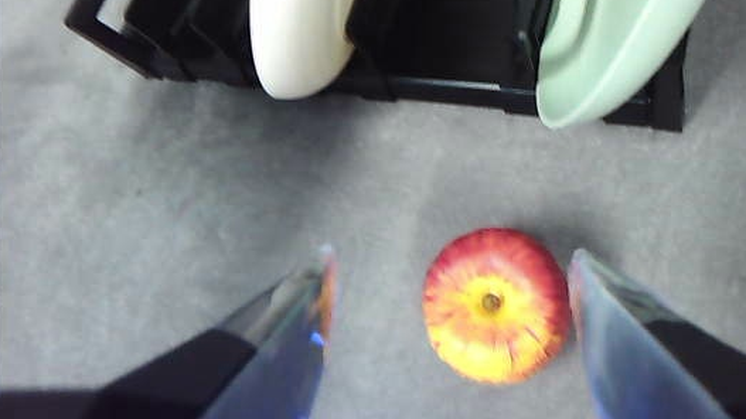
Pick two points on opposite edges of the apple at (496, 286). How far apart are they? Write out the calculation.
Physical span ~ 6.9 cm
Edges: (496, 228), (496, 382)
Span in pixels = 382 - 228 = 154 px
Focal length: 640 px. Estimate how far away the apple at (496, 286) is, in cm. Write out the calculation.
Distance = focal length * physical span / span in pixels = 640 * 6.9 / 154 = 28.7 cm
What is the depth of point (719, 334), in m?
0.303
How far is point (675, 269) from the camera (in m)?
0.321
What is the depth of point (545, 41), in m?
0.378
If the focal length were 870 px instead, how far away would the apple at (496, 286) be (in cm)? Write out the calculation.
Distance = focal length * physical span / span in pixels = 870 * 6.9 / 154 = 39.0 cm
